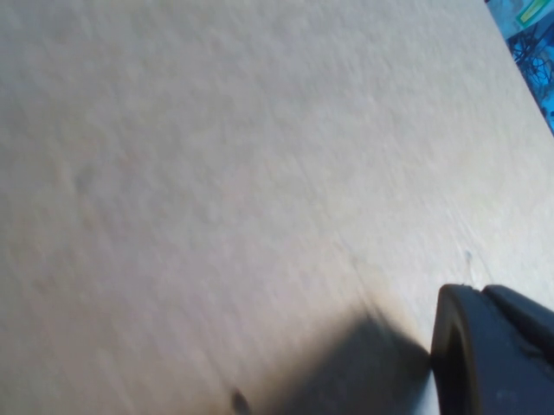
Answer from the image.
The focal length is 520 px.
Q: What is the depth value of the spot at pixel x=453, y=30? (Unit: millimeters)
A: The spot at pixel x=453, y=30 sits about 197 millimeters away.
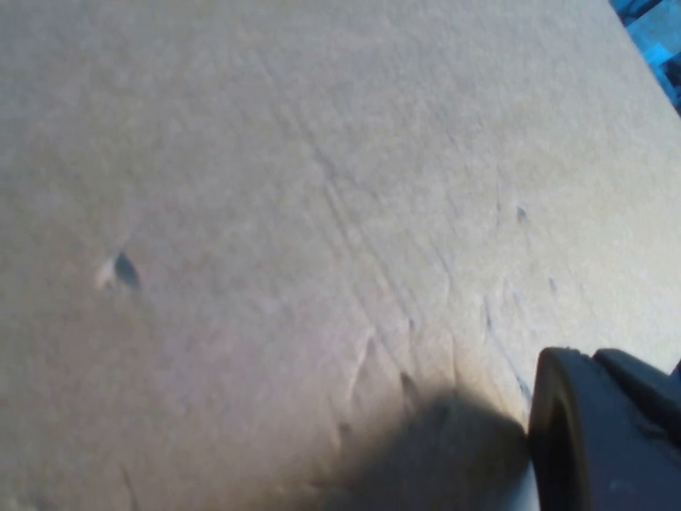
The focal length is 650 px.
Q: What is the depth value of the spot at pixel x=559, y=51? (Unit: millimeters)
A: The spot at pixel x=559, y=51 sits about 188 millimeters away.
